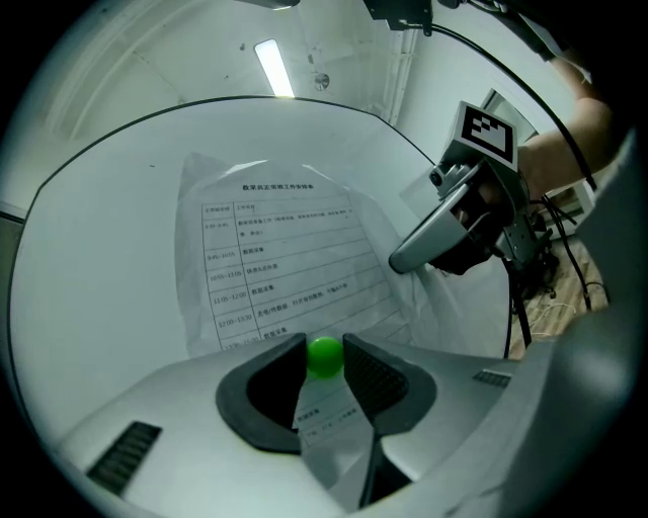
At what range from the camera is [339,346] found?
0.112 metres

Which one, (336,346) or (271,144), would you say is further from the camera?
(271,144)

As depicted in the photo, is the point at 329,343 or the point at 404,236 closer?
the point at 329,343

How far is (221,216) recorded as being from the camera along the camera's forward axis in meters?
0.113

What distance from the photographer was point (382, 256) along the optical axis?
0.163 m

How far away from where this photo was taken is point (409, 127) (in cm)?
195.8

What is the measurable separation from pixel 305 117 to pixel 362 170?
195 mm

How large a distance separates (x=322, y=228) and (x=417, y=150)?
0.593 meters

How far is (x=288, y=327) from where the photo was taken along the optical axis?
0.341ft

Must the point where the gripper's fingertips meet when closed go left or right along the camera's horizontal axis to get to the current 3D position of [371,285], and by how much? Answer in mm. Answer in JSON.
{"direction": "right", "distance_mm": 38}

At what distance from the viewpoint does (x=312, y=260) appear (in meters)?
0.131

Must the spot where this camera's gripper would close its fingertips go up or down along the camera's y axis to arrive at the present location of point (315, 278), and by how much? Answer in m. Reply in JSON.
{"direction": "up", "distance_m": 0.036}

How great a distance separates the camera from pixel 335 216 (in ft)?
0.525

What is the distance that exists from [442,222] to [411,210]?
0.143 meters

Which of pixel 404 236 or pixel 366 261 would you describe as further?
pixel 404 236

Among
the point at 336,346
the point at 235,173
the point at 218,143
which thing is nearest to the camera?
the point at 336,346

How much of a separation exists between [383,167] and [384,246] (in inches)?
7.58

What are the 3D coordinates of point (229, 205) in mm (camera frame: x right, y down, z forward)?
(-83, -46, 118)

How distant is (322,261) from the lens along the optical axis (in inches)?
5.29

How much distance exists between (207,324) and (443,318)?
9.96 inches

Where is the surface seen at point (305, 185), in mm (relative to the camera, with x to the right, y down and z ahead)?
(-20, -81, 162)

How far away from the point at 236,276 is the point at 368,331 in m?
0.117

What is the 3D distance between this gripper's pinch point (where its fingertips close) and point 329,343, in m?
0.016

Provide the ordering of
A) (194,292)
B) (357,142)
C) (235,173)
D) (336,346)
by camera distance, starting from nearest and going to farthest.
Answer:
(194,292), (336,346), (235,173), (357,142)

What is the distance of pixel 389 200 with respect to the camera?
0.707 feet

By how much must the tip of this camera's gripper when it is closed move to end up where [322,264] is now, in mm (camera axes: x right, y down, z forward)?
(-9, -47, 23)

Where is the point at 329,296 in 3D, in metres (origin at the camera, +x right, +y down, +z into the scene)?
(0.005, 0.033, 0.124)
